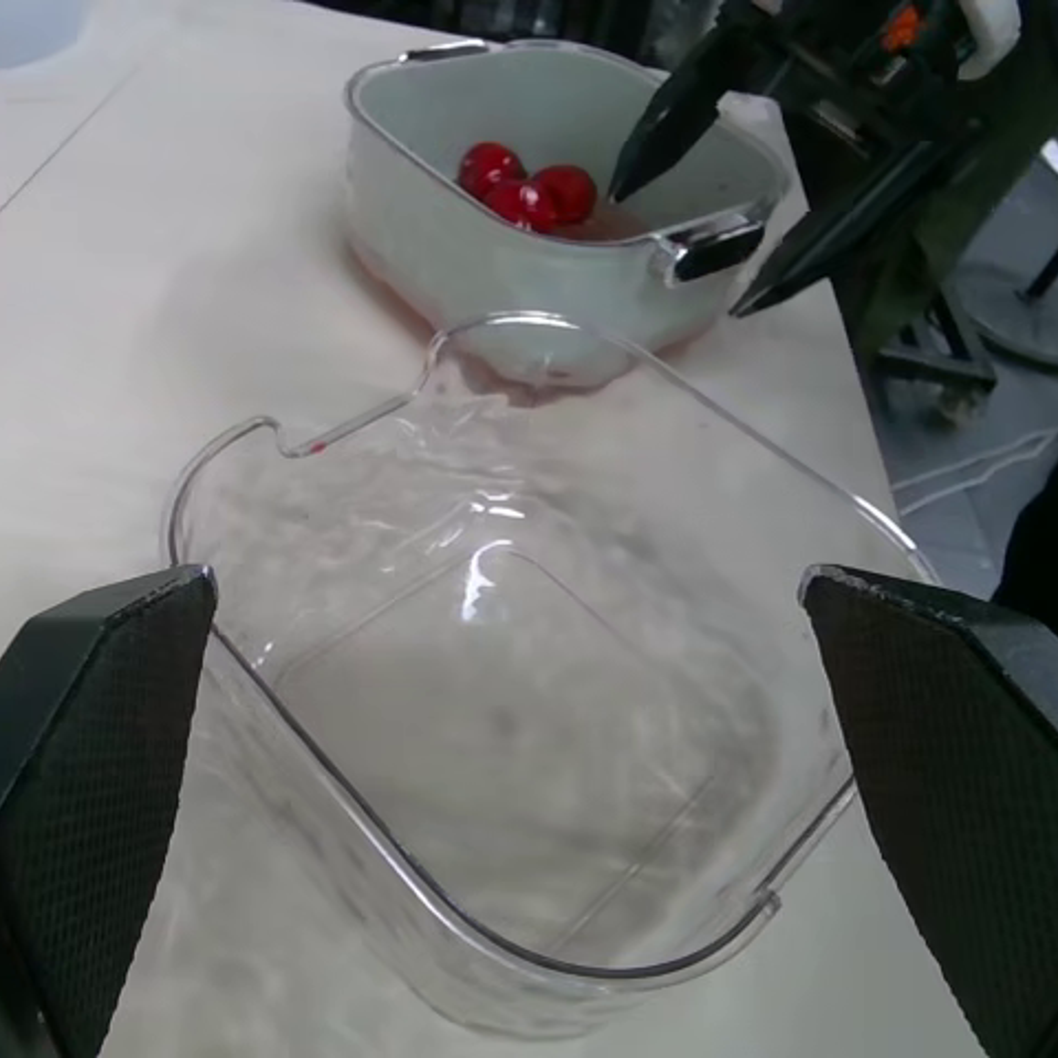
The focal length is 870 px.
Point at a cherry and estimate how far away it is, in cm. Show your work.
Location: (569, 186)
Opposite edges: (551, 165), (587, 216)
Size in pixels = sqrt((587 - 551)^2 + (216 - 165)^2) = 62 px
Actual size ≈ 2.7 cm
Distance = focal length * actual size / size in pixels = 870 * 2.7 / 62 = 37.9 cm
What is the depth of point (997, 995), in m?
0.07
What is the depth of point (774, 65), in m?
0.30
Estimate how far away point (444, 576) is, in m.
0.28
